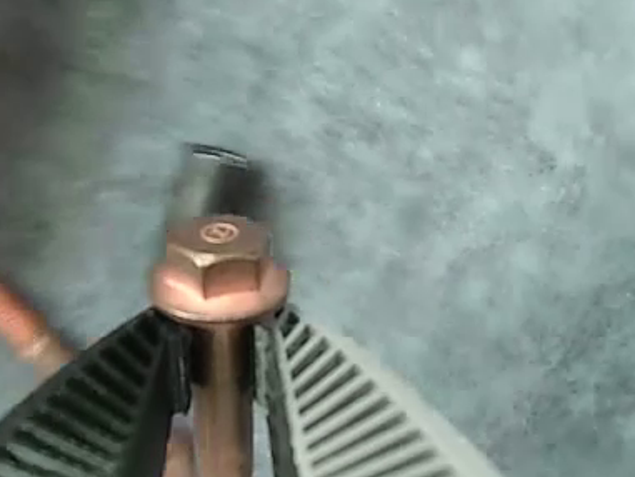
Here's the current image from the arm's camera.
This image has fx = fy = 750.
Using depth, how far is point (529, 47) from the copper bolt seen at (222, 279), in cm? No need to be exact.
8 cm
Which lies at a shorter distance from the camera: the copper bolt seen at (222, 279) or point (495, 199)?
The copper bolt seen at (222, 279)
Which is farther away in this picture, point (385, 319) or point (349, 409)?
Point (385, 319)
What depth does the camera see point (495, 99) at, in cm? No need to be exact.
16 cm
I'm wondering how far point (495, 199) is from point (385, 319). Report lengths in cm. No need to be exact.
4 cm
I'm checking: point (529, 47) further than 10 cm from the camera? (Y/N)
Y
Depth estimate for point (505, 462), please. Report lengths in cm. No need to be exact.
18 cm
Distance of point (155, 379) from the lens, in cm? No need to be exact.
11 cm
